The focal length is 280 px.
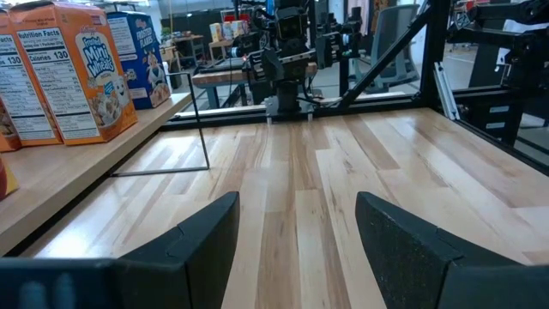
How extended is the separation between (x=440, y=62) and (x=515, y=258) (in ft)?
1.79

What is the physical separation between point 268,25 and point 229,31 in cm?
168.1

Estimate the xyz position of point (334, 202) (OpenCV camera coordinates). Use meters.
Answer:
(0.082, 0.064, 0.394)

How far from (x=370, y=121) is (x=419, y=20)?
25.6 centimetres

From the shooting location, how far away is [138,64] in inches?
14.23

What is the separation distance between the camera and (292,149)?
0.57 meters

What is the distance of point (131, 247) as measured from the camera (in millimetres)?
352

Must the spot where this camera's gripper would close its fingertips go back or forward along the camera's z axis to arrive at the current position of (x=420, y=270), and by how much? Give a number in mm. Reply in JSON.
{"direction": "back", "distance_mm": 43}

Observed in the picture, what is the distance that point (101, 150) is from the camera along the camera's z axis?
0.842 feet

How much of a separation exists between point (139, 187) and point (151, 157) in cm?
13.7

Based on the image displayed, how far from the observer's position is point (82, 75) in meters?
0.25

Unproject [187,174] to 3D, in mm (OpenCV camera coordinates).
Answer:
(-167, 34, 522)

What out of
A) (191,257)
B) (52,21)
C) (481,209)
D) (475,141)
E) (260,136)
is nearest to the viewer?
(191,257)

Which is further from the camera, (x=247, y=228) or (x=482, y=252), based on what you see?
(x=247, y=228)

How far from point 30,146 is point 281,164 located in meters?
0.35

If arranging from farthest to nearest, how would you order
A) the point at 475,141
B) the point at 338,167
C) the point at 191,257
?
the point at 475,141, the point at 338,167, the point at 191,257

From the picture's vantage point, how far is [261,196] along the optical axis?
16.85 inches

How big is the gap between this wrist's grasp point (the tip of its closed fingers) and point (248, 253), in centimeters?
23.5

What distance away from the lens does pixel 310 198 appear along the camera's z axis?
409 millimetres

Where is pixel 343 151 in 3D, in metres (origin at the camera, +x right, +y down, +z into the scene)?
(0.130, -0.010, 0.539)

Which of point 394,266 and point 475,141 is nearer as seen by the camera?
point 394,266

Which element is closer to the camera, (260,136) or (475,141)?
(475,141)

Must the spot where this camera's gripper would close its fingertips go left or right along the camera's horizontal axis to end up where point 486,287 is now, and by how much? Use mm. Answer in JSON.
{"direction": "right", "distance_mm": 27}

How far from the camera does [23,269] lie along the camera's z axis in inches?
1.38

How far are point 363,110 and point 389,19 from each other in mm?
1901

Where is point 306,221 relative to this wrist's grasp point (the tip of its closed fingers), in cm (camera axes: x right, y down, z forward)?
(3.0, 6.5, 25.3)

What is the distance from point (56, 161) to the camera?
0.787 ft
